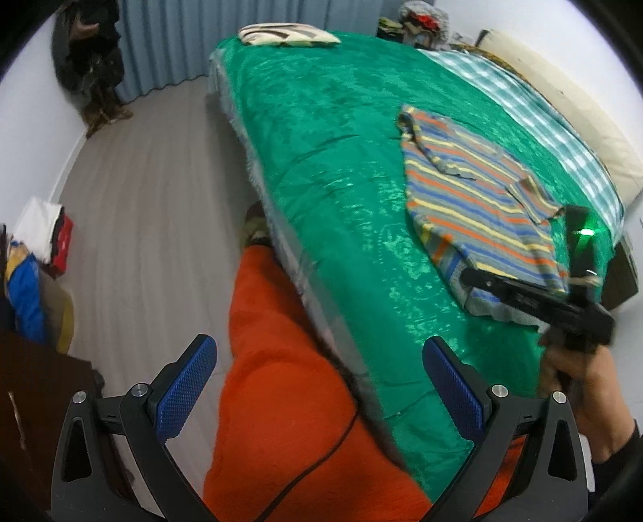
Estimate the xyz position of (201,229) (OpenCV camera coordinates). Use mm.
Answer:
(-417, -144, 800)

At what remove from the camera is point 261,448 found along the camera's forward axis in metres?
0.199

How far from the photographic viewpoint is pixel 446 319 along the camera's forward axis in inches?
9.61

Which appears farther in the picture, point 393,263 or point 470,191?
point 470,191

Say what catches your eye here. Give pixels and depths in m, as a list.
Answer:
- green bedspread [342, 169]: 0.334 m
- orange cloth [289, 401]: 0.250 m
- striped shirt [478, 200]: 0.348 m

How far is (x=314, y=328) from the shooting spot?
0.379 m

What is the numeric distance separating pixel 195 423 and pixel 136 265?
0.567 m

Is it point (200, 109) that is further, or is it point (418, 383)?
point (200, 109)

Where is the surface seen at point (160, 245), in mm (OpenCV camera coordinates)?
(-565, -91, 755)

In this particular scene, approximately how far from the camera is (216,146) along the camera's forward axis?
997 mm

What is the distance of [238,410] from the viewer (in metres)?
0.251

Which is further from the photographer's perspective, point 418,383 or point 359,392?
point 359,392

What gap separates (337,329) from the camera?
29.4cm

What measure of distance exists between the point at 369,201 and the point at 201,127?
48.56 inches

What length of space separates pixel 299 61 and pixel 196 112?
3.051ft

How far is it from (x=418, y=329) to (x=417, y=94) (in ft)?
2.299

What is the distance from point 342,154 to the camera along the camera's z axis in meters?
0.349

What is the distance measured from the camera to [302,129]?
37.4 centimetres
